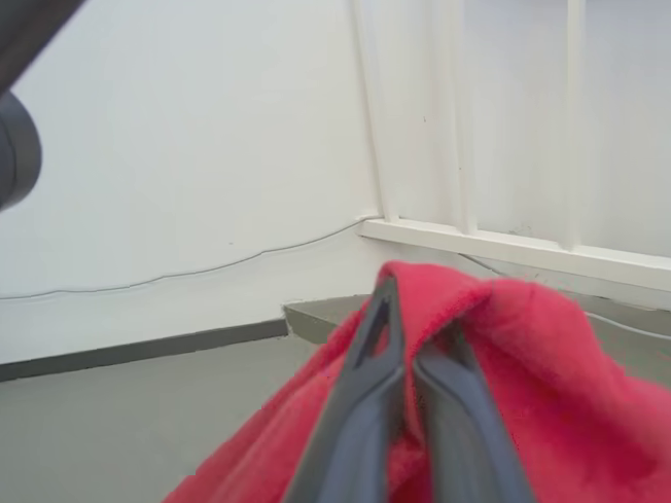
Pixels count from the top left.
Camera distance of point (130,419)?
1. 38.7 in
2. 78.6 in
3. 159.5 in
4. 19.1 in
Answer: 1. 38.7 in
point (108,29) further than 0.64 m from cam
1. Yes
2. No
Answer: 1. Yes
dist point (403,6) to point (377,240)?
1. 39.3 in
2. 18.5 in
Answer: 2. 18.5 in
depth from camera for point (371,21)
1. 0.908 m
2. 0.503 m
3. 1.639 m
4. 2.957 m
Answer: 1. 0.908 m
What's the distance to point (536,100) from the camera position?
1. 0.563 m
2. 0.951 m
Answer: 2. 0.951 m
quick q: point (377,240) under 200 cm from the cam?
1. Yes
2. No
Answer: 1. Yes
